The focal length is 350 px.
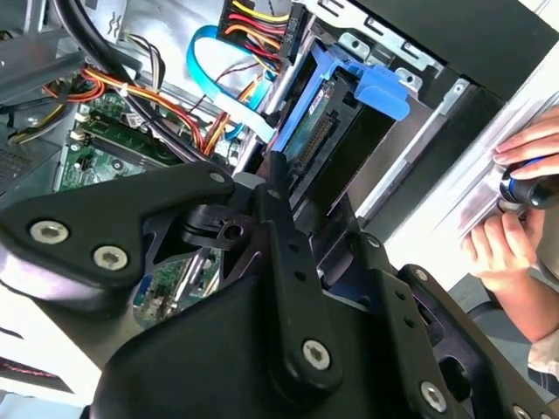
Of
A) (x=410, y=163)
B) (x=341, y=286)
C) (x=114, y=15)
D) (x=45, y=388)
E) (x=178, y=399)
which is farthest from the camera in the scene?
(x=45, y=388)

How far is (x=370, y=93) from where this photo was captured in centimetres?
11.9

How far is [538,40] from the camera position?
0.160 metres

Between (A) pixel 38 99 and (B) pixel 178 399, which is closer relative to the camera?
(B) pixel 178 399

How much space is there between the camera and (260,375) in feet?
0.210

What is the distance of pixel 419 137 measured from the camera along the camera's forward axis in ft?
0.634

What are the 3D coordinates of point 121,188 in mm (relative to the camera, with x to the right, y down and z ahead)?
(-39, -5, 85)

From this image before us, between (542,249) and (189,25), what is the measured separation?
0.575 meters

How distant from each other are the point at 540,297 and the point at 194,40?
0.574 meters

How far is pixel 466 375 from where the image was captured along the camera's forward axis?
0.093 metres

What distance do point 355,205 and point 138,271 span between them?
6.82 inches

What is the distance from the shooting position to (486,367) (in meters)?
0.087

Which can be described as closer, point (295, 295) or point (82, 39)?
point (295, 295)

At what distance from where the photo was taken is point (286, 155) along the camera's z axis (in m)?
0.148

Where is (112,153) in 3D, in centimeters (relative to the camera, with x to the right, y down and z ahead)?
(-16.9, -5.5, 34.9)

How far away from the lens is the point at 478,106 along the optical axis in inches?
6.97

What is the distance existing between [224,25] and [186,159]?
0.445 feet

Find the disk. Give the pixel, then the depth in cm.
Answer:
[325,131], 13.4 cm
